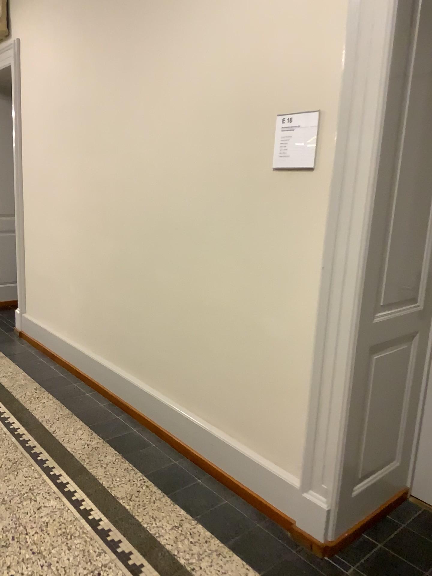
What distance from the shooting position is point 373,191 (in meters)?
1.69

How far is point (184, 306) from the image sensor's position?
2.56 m

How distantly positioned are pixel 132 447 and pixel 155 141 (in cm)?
167

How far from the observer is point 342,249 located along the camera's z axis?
1.74 m

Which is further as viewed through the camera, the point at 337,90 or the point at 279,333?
the point at 279,333

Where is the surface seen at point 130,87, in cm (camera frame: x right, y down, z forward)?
(-49, -111, 274)

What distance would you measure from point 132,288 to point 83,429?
871mm

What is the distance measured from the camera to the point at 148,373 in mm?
2910

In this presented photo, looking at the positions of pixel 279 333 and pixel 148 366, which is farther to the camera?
pixel 148 366

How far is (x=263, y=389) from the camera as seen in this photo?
216 centimetres

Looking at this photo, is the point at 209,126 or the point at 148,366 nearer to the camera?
the point at 209,126

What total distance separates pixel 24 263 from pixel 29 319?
1.66 feet

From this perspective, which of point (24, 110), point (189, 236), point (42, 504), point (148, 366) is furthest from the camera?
point (24, 110)

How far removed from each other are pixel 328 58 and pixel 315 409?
1344 millimetres

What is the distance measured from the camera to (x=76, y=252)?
346cm

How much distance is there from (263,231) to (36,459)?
1.63m

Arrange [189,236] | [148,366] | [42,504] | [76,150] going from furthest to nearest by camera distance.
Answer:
[76,150] > [148,366] > [189,236] > [42,504]

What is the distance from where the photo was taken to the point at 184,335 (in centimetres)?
258

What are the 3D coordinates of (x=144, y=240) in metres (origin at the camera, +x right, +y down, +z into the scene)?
(-0.42, -0.24, 2.79)

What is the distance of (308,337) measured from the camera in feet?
6.40

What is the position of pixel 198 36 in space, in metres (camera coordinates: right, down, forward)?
(-0.08, -1.17, 2.27)

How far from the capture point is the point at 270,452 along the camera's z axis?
216 cm

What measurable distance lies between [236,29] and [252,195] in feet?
2.38
